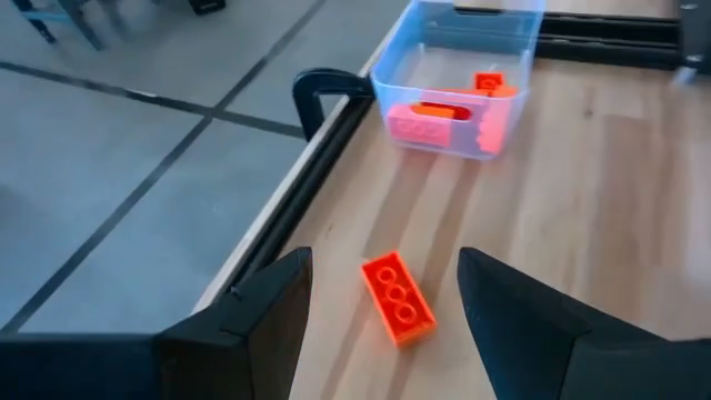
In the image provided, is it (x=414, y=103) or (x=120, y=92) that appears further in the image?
(x=120, y=92)

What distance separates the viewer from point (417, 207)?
0.340 meters

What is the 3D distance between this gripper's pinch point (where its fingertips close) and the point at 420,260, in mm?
203

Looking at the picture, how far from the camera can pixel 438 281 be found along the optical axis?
293 mm

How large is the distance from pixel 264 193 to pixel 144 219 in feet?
1.701

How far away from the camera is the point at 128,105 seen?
2.027m

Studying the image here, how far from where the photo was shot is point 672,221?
0.956ft

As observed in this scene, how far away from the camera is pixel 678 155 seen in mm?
329

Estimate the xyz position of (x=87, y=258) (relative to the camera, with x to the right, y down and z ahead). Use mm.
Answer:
(-1070, 217, 1406)

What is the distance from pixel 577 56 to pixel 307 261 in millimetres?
479

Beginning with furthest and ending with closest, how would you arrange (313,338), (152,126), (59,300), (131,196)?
(152,126), (131,196), (59,300), (313,338)

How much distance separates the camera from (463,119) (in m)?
0.347

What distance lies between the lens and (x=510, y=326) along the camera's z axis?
7.8cm

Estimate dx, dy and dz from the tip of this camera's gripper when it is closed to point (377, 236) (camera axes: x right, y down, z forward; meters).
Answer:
(0.007, 0.011, 0.218)

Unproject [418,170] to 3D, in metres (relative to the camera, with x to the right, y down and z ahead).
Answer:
(0.061, -0.033, 0.367)

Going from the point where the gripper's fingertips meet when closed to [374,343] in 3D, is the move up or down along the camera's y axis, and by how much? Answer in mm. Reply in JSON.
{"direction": "down", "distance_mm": 87}

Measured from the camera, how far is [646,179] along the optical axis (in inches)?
12.56

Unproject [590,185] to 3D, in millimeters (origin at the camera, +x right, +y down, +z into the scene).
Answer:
(212, -17, 325)

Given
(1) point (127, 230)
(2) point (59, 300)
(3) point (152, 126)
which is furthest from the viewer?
(3) point (152, 126)

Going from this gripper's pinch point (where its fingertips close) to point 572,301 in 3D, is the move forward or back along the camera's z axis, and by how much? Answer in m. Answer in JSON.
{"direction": "back", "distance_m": 0.037}

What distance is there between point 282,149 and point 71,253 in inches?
37.20

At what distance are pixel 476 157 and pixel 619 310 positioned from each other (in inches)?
7.06

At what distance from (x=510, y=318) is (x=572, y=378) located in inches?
0.73

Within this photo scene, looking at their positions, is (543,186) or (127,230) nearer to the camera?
(543,186)

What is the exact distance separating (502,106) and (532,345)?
28.3 cm

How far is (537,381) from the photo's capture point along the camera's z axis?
0.070 metres

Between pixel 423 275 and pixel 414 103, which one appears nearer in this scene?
pixel 423 275
